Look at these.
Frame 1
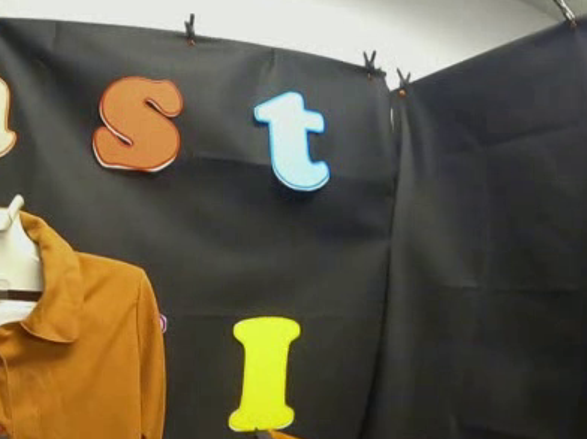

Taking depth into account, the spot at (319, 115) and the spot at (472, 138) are 41 cm apart.
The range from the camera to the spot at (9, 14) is 96 cm.
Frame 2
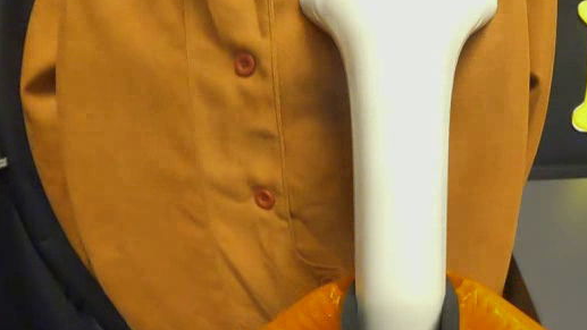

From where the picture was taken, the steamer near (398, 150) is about 12 cm away.
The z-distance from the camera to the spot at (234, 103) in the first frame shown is 114 cm.
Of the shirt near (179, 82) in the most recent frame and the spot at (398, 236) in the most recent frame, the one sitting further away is the shirt near (179, 82) in the most recent frame.
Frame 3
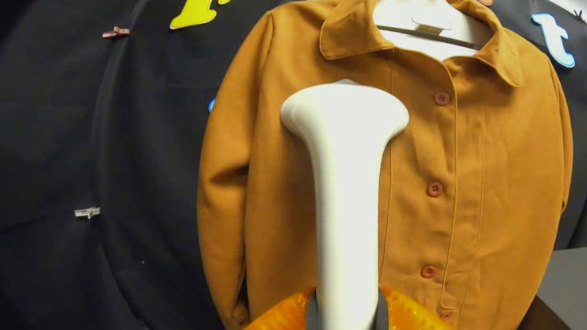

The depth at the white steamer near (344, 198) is 13 cm.
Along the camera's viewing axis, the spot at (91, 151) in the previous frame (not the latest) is 26 cm out.
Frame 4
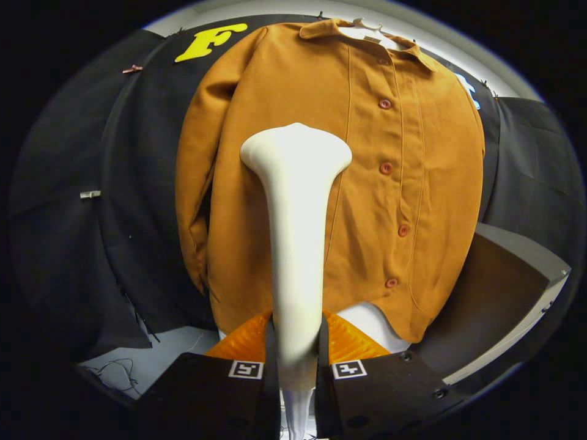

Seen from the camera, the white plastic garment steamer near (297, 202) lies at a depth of 13 cm.
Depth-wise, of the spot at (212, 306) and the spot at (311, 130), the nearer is the spot at (311, 130).
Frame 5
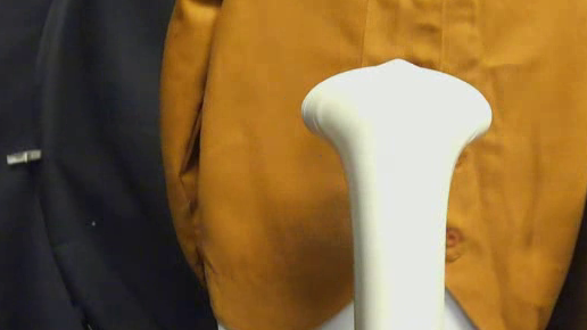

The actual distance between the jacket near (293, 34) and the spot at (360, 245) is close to 25 cm.
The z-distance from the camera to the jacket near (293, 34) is 31 cm.
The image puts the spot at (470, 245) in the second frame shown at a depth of 21 cm.
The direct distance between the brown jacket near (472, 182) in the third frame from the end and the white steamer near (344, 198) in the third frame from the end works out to 16 cm.
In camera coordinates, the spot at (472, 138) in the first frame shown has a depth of 120 cm.
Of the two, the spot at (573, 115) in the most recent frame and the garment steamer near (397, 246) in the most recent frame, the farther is the spot at (573, 115) in the most recent frame.
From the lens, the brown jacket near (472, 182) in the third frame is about 20 cm away.
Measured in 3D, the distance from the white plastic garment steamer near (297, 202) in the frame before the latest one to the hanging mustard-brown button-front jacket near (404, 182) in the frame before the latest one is 15 cm.
